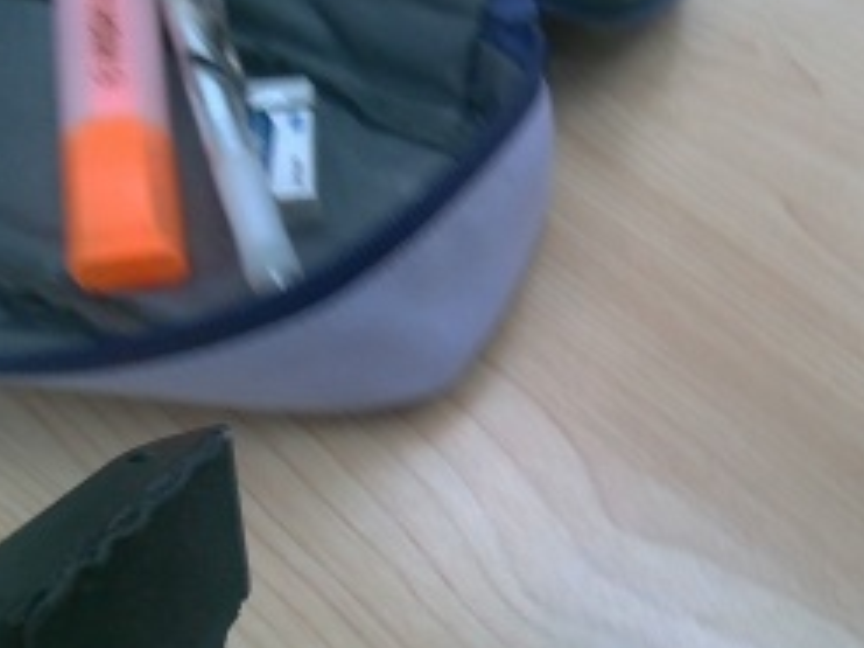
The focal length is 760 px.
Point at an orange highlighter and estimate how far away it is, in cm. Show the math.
Location: (124, 201)
Endpoints: (64, 141), (168, 135)
Size in the image = sqrt((168 - 64)^2 + (141 - 135)^2) = 104 px
True size: about 2.4 cm
Distance from the camera = focal length * true size / size in the image = 760 * 2.4 / 104 = 17.5 cm
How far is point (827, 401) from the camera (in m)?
0.188
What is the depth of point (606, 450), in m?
0.178
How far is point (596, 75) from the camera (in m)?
0.240
